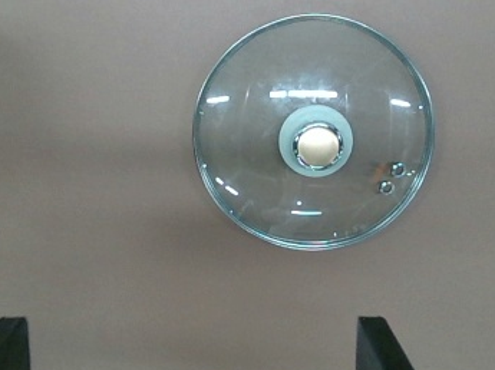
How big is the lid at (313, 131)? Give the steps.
Real size ≈ 23.5 cm
Opposite edges: (194, 131), (432, 131)
Apparent size = 432 − 194 = 238 px
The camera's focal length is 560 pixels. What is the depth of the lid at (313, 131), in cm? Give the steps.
Distance from the camera = focal length × real size ÷ apparent size = 560 × 23.5 ÷ 238 = 55.3 cm
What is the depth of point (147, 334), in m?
0.599
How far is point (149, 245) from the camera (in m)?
0.583
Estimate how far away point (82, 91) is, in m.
0.562
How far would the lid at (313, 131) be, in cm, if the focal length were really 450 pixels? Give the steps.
Distance from the camera = focal length × real size ÷ apparent size = 450 × 23.5 ÷ 238 = 44.4 cm
